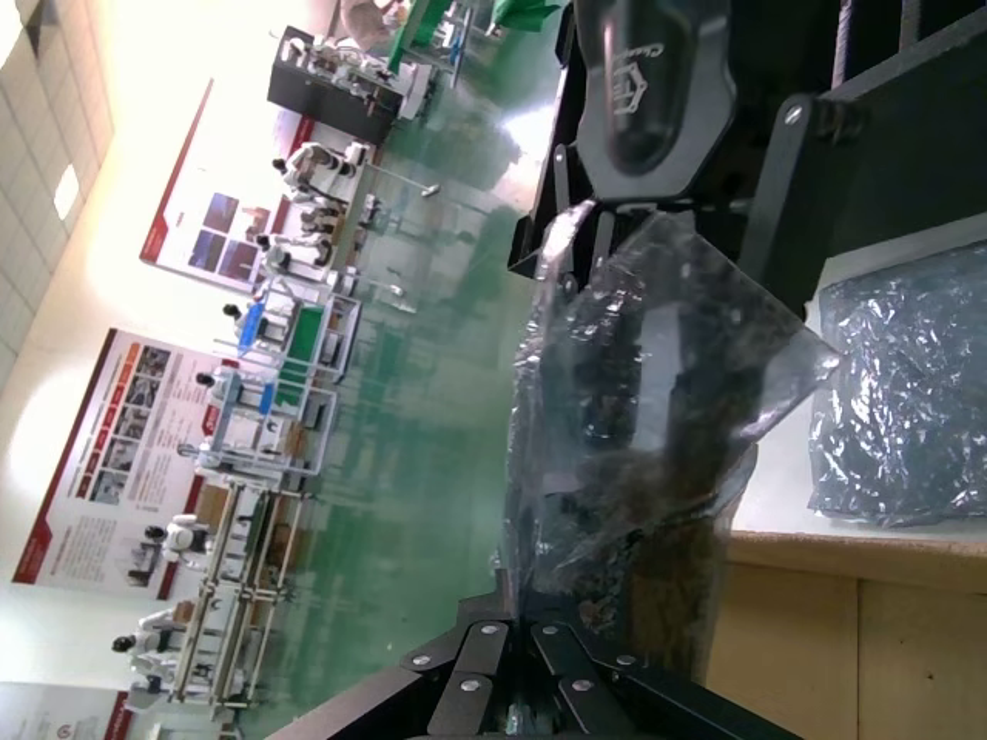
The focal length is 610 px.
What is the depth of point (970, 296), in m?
0.36
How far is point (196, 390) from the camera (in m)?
6.46
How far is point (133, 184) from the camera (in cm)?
652.9
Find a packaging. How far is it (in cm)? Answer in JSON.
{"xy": [899, 420], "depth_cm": 37.6}
